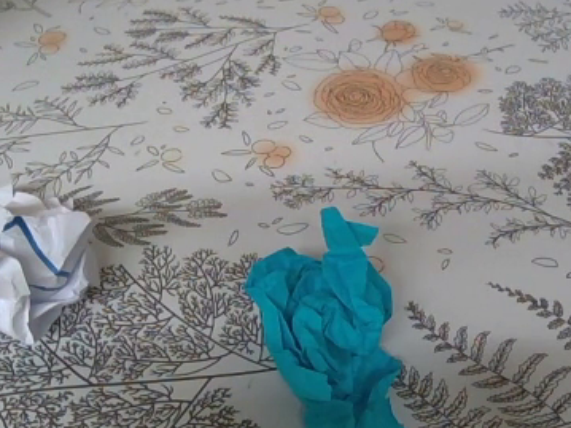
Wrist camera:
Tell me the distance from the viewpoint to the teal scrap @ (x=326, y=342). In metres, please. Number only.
0.168
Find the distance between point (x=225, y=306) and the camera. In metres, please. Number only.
0.201
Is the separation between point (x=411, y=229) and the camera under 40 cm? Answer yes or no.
Yes.
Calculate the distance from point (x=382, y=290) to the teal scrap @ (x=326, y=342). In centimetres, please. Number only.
2.4
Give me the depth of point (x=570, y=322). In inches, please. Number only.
7.5
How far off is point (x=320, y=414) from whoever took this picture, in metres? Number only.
0.163
